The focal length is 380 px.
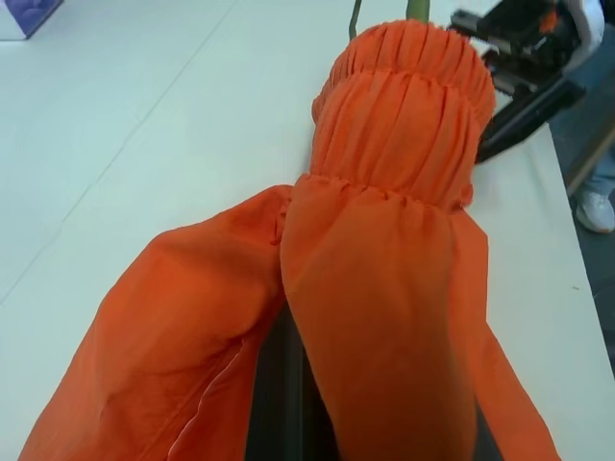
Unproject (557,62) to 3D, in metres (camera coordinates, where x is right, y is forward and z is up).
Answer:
(0.143, 0.213, 0.097)

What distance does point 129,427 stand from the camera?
90 mm

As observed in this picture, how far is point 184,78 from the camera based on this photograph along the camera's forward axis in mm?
405

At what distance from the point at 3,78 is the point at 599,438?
1.975ft

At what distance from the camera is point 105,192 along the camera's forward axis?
1.012ft

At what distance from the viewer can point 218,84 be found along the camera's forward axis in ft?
1.300

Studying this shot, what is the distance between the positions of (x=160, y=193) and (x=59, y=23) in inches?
14.42

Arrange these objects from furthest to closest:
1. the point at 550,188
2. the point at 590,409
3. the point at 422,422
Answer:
the point at 550,188
the point at 590,409
the point at 422,422

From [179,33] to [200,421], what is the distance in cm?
49.5

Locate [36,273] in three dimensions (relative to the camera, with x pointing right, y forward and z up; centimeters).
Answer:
(-19.3, 26.4, -2.9)

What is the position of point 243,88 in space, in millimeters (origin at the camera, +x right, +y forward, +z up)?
(-67, 391, 150)

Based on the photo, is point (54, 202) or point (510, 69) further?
point (54, 202)

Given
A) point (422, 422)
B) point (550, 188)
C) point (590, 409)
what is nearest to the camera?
point (422, 422)

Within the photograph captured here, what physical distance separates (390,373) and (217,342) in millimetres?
41

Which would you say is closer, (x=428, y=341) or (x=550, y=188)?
(x=428, y=341)

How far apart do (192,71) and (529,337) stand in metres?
0.401

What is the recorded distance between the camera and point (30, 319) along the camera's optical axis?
244 millimetres

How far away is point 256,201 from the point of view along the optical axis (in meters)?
0.106

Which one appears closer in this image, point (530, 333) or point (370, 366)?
point (370, 366)

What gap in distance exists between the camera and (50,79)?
0.409 metres

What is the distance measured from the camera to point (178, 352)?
8.9 centimetres

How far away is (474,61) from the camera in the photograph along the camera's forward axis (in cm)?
8.3

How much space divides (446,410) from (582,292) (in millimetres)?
239
